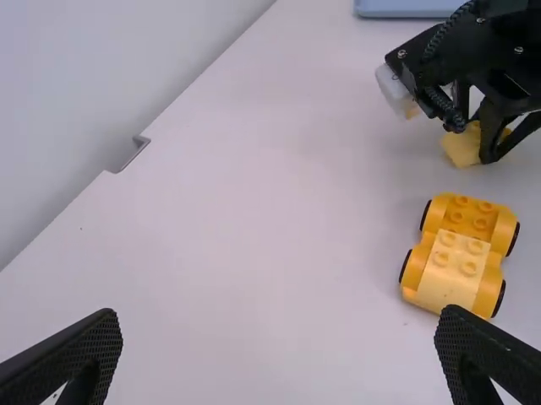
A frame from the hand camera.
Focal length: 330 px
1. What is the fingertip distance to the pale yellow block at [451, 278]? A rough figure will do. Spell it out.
Six inches
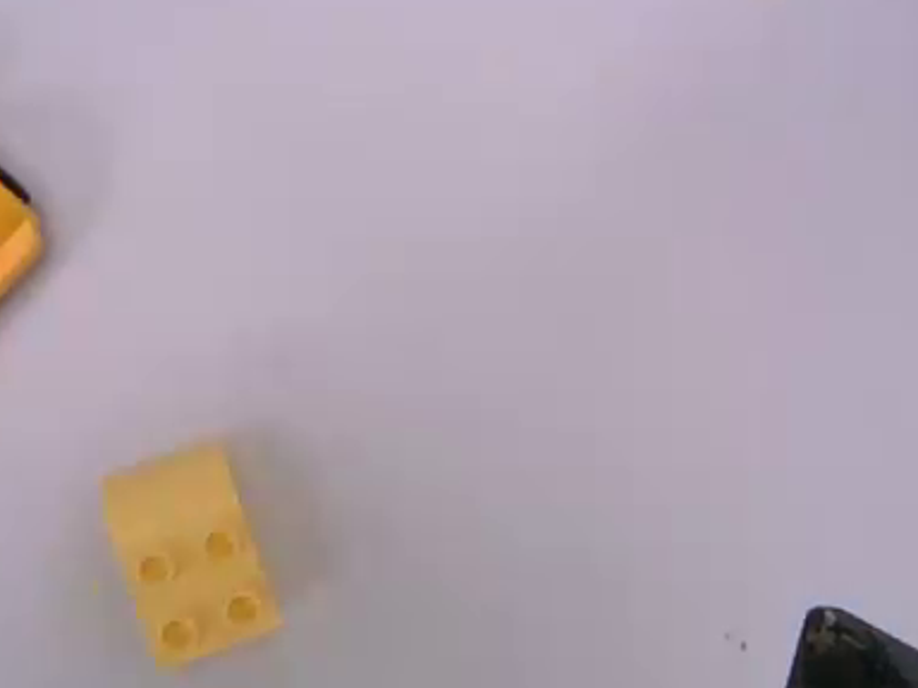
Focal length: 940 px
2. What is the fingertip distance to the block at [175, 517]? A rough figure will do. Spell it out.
Five inches
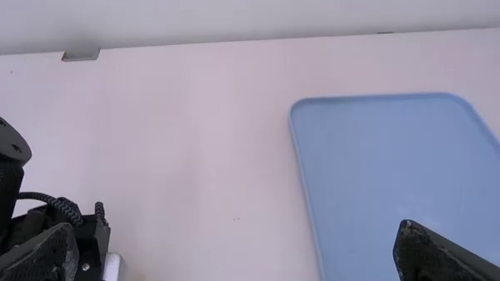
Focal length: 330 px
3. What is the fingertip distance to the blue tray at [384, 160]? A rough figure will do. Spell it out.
Fifteen inches
